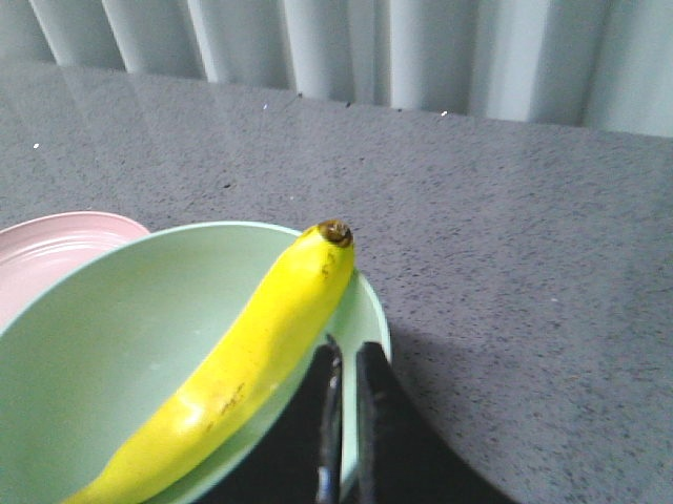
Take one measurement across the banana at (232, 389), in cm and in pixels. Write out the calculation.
Actual span: about 3.8 cm
Edge pixels: (202, 362), (256, 410)
Apparent span = sqrt((256 - 202)^2 + (410 - 362)^2) = 72 px
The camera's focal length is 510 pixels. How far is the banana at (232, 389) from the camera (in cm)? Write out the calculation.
Depth = focal length * actual span / apparent span = 510 * 3.8 / 72 = 26.9 cm
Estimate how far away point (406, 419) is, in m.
0.08
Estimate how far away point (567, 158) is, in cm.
49.4
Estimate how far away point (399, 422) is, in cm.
7.9
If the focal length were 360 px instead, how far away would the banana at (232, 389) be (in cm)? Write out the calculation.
Depth = focal length * actual span / apparent span = 360 * 3.8 / 72 = 19.0 cm
